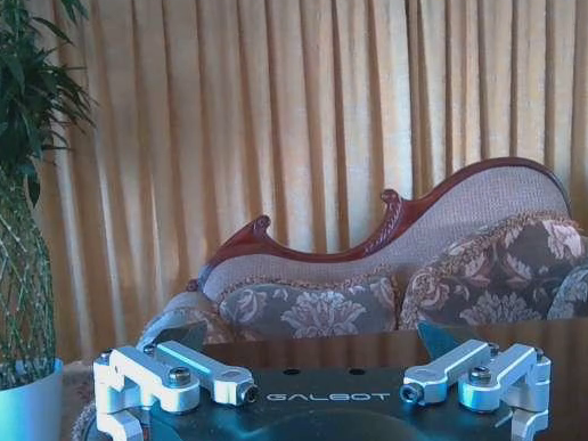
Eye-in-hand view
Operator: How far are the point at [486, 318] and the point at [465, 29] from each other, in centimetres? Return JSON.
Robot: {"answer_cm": 164.2}
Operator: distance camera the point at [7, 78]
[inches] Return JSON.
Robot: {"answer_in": 64.5}
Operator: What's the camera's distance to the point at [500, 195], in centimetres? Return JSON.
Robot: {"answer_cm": 191.7}
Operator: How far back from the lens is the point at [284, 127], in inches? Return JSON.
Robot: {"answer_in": 95.8}
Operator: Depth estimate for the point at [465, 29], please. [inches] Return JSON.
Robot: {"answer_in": 96.9}
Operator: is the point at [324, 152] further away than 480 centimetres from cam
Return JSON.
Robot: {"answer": false}
